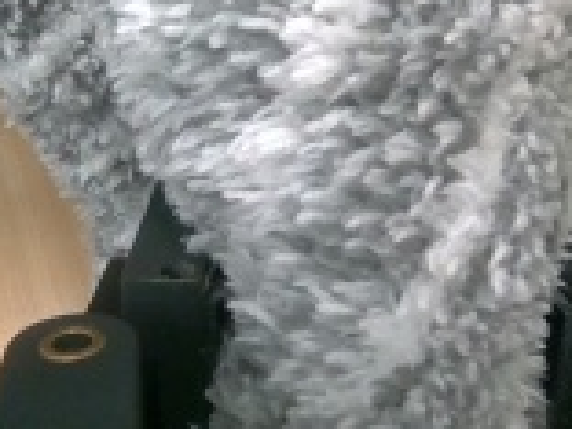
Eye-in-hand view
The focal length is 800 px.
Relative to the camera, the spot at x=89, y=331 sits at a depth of 0.07m.
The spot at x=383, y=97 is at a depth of 0.07m.
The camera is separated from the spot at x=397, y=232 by 0.07m.
